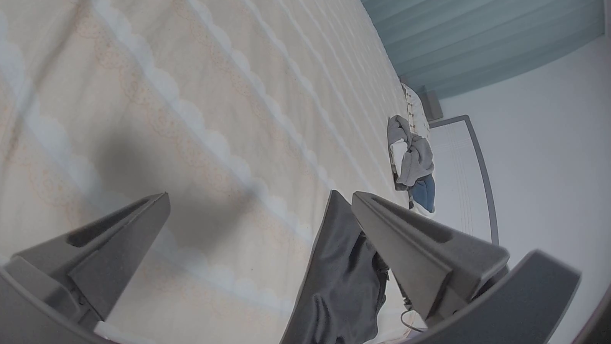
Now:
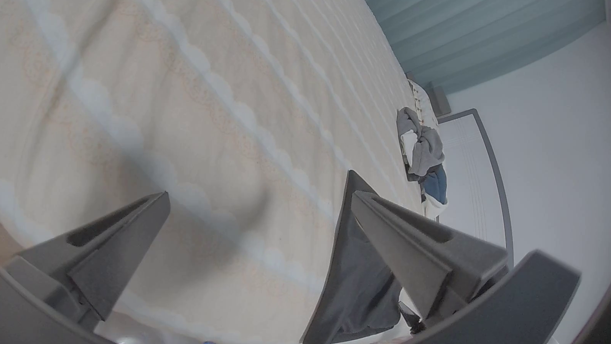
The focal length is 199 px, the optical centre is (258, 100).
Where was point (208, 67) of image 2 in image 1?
[176, 93]
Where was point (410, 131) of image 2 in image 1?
[401, 140]
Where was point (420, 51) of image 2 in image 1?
[415, 55]
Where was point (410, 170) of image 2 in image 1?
[399, 180]
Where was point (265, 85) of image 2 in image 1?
[243, 108]
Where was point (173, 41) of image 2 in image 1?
[137, 66]
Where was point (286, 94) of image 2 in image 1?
[266, 116]
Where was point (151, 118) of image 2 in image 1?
[111, 157]
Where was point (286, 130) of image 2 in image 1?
[263, 157]
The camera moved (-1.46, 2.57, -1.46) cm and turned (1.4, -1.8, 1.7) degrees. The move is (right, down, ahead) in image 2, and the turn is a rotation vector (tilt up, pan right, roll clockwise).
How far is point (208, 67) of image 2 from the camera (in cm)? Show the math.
Same point in image 1: (176, 93)
Lens distortion: small
With the camera's turn undone = (176, 93) rotated by (-1.4, 1.8, -1.7) degrees = (183, 100)
Shift in y = 100 - 67 = 33 px
Pixels from centre = 100 - 100 = 0 px
Depth = (focal length · move down - pixels from centre · move ahead) / shift = (199 · 2.57 - 0 · (-1.46)) / 33 = (511.43 - 0) / 33 = 511.43 / 33 = 15.5 cm
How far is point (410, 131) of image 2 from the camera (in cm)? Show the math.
Same point in image 1: (401, 140)
Lens distortion: too large to triangulate
Depth ≈ 52.7 cm
